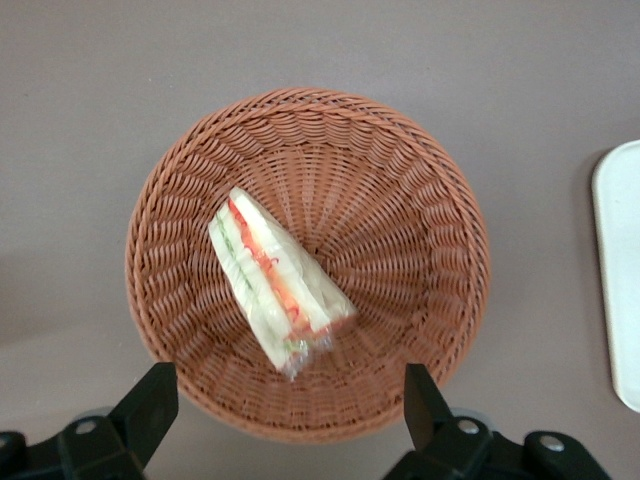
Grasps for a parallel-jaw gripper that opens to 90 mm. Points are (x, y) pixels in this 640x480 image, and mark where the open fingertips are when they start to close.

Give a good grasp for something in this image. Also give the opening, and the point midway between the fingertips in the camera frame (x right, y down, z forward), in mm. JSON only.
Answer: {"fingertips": [[239, 336], [325, 260]], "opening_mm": 82, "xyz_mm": [-28, 37, 268]}

